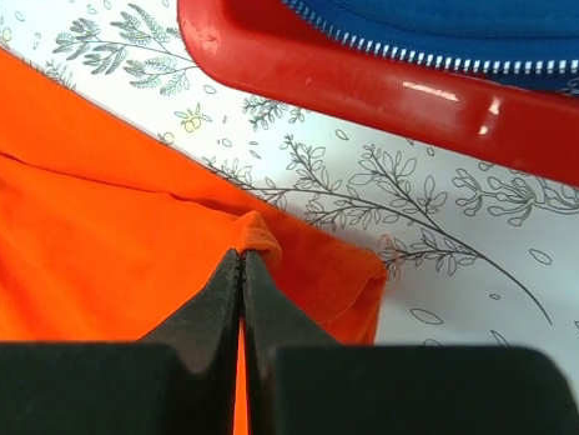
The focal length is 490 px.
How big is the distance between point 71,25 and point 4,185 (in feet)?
0.307

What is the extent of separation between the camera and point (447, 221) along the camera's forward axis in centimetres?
17.3

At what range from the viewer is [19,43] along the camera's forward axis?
0.809 ft

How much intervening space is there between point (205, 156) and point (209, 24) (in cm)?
10.3

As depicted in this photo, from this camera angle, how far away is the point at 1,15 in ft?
0.816

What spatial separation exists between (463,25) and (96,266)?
0.192 metres

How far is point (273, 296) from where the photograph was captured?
0.105 meters

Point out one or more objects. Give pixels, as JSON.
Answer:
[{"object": "zipper", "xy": [433, 59]}]

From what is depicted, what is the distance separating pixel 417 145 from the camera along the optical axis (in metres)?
0.173

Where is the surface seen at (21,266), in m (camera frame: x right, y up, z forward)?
(-0.145, -0.027, 0.255)

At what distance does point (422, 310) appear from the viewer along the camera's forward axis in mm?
182

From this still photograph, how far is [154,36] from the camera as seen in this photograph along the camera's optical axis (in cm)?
21.1

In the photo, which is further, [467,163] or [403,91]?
[467,163]

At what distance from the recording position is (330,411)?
0.032 m

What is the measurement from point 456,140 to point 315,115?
97 mm

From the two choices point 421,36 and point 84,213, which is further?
point 84,213

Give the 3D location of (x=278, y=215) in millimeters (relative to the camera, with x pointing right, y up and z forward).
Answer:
(-4, 1, 196)
